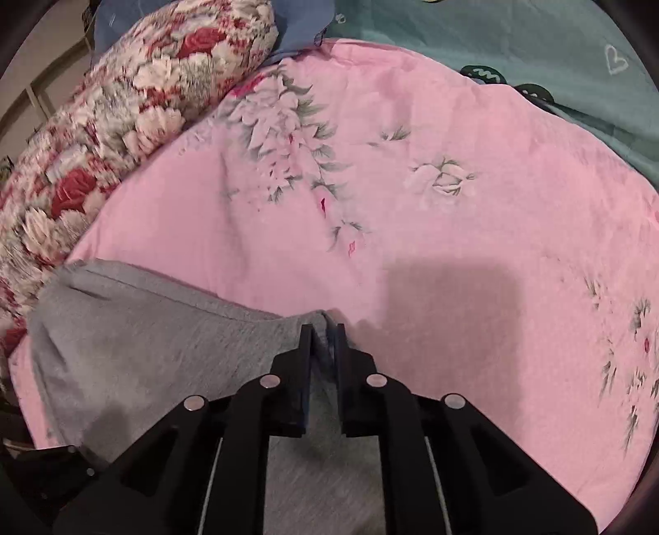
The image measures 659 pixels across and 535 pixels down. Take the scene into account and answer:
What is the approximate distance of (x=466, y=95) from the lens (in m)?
0.210

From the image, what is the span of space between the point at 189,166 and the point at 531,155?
1.210 feet

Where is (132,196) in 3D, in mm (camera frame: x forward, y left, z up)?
(239, 241, 90)

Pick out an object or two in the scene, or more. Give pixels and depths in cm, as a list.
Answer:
- grey pants (156,345): 13.5 cm

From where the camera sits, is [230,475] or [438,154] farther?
[438,154]

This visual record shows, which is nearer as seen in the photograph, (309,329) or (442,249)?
(309,329)

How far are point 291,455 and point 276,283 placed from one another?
10.6cm

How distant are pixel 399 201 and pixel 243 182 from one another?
0.450ft

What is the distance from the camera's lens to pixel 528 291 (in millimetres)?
138

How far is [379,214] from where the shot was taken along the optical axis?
0.178m

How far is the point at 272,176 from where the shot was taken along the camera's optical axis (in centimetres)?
21.1

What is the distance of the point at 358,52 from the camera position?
0.268m

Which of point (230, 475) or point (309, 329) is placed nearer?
point (230, 475)

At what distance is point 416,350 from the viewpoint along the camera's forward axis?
5.37 inches

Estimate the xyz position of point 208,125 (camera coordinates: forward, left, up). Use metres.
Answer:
(0.268, 0.153, 0.188)

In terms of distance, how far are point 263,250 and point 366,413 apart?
139 millimetres

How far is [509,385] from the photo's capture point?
0.116 metres

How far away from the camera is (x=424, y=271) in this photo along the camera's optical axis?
0.156 m
